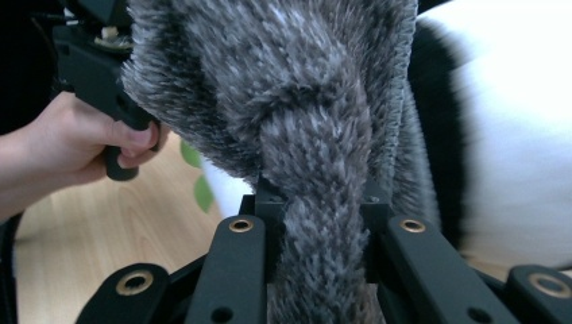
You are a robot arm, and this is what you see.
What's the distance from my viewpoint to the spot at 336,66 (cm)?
Roughly 7.2 cm.
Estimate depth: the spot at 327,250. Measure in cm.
Roughly 7.2 cm.
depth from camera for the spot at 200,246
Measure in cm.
Roughly 28.0 cm.
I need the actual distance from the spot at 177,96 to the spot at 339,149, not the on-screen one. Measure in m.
Roughly 0.049 m.
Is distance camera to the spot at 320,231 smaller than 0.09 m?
Yes.
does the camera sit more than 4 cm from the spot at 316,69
Yes.
